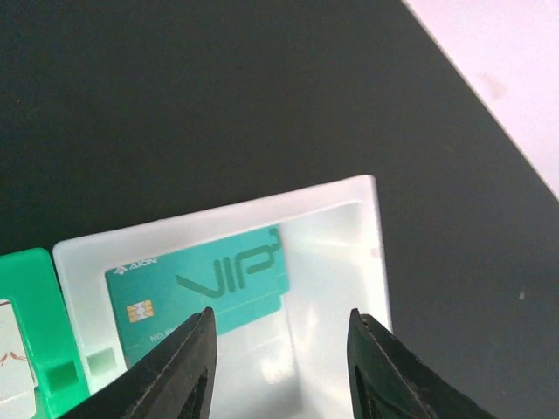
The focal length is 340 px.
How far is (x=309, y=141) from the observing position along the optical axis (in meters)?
0.23

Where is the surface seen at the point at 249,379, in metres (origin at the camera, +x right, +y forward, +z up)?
(-0.019, 0.206, -0.101)

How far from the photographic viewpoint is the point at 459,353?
328 millimetres

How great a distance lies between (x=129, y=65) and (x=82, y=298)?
4.98 inches

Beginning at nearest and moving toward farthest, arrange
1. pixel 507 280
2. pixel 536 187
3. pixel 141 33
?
pixel 141 33, pixel 507 280, pixel 536 187

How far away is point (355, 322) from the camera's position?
0.293ft

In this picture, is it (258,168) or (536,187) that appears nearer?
(258,168)

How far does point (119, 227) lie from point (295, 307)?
111mm

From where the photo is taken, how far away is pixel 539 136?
1.184ft

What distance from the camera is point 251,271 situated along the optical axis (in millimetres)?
192

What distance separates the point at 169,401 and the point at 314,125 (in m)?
0.20

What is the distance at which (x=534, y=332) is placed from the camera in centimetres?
40.9

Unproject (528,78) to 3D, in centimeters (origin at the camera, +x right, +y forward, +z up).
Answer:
(22.2, 30.2, 12.0)

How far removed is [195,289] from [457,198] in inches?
10.09

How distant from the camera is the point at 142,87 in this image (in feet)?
0.57

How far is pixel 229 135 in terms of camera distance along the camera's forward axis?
19.8 centimetres

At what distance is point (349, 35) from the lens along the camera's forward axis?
243 millimetres

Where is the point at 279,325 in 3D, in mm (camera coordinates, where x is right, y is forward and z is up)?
(0, 215, -71)

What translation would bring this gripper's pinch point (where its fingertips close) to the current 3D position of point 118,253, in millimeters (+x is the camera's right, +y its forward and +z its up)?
(-47, 1, 21)

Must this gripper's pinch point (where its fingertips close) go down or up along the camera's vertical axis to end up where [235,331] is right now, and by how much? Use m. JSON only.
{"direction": "down", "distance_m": 0.037}

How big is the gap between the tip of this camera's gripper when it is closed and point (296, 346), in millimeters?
133

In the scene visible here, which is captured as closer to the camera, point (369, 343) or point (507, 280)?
point (369, 343)

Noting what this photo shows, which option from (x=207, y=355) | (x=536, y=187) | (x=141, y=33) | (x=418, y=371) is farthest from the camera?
(x=536, y=187)

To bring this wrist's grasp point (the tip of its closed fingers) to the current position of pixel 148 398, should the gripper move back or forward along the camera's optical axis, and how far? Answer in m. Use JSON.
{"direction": "back", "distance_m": 0.042}

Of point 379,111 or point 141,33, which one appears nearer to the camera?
point 141,33

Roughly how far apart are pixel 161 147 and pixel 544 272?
469 millimetres

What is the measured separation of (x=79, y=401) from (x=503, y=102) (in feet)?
1.33
